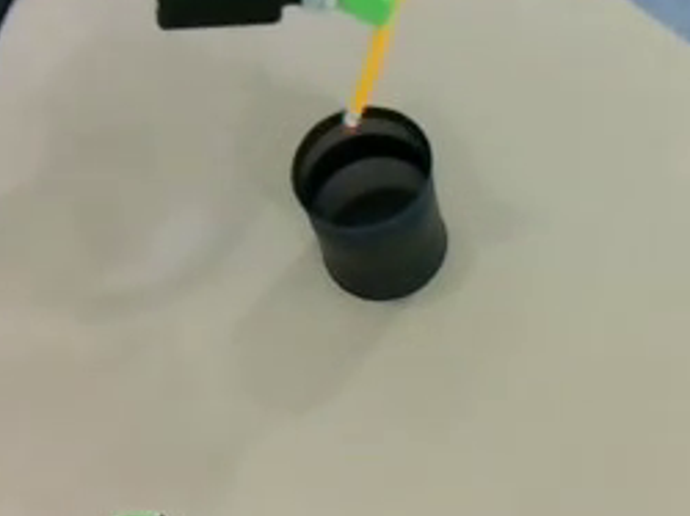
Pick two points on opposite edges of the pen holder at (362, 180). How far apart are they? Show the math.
Real span: about 10.8 cm
Edge pixels: (355, 128), (386, 299)
Span in pixels = sqrt((386 - 355)^2 + (299 - 128)^2) = 174 px
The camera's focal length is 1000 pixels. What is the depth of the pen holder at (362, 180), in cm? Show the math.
Depth = focal length * real span / span in pixels = 1000 * 10.8 / 174 = 62.1 cm
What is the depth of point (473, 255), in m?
0.646
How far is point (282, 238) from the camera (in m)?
0.666
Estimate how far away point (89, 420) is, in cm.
62.1
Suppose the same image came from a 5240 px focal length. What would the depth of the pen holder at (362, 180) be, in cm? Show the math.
Depth = focal length * real span / span in pixels = 5240 * 10.8 / 174 = 325.2 cm
